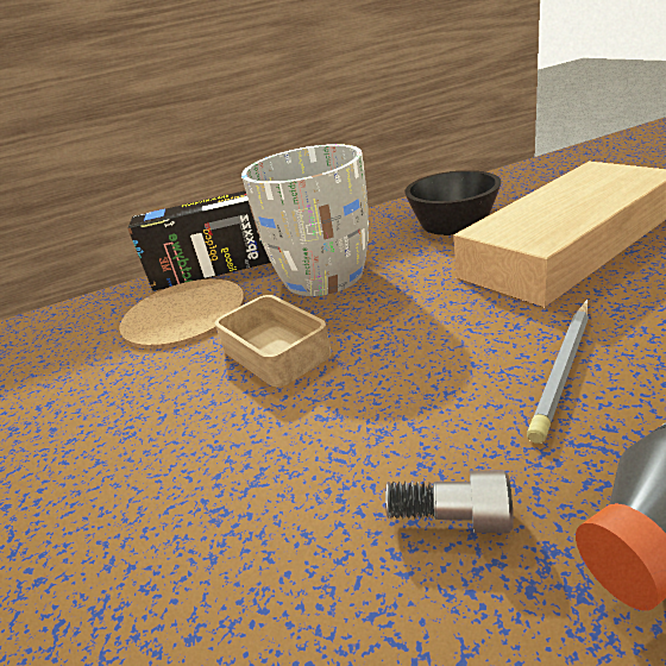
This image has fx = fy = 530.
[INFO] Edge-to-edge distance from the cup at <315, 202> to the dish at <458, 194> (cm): 5.7
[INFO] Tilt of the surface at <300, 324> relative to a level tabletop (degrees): 90
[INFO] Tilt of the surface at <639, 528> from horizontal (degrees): 5
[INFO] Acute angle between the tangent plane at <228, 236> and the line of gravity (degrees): 0
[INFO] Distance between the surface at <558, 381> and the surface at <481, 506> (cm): 10.3
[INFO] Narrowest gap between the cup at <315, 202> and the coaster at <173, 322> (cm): 3.3
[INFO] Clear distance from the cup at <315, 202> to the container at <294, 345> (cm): 3.2
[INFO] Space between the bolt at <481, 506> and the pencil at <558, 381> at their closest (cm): 3.7
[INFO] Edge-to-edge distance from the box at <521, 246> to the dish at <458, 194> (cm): 3.2
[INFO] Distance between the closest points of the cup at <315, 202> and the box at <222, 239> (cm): 1.4
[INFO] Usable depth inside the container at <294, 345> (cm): 2.0
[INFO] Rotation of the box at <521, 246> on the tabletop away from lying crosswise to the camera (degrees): 39
